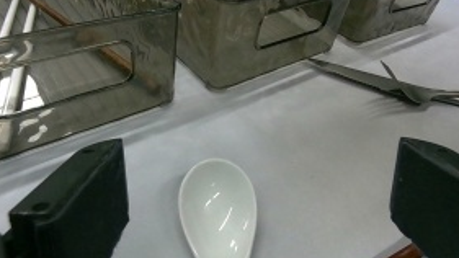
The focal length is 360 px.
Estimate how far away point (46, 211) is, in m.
0.061
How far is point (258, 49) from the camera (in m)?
0.277
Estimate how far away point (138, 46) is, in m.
0.212
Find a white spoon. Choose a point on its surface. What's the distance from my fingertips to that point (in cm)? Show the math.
Where the fingertips would meet: at (261, 155), depth ~ 11.4 cm
White spoon: at (216, 191), depth ~ 19.6 cm
Ahead = object depth - fingertip depth = 19.6 - 11.4 = 8.2 cm
Right of the fingertips ~ -1.8 cm
Down from the fingertips ~ 2.5 cm
Total distance = sqrt(ahead**2 + right**2 + down**2) = sqrt(8.2**2 + (-1.8)**2 + 2.5**2) = 8.8 cm
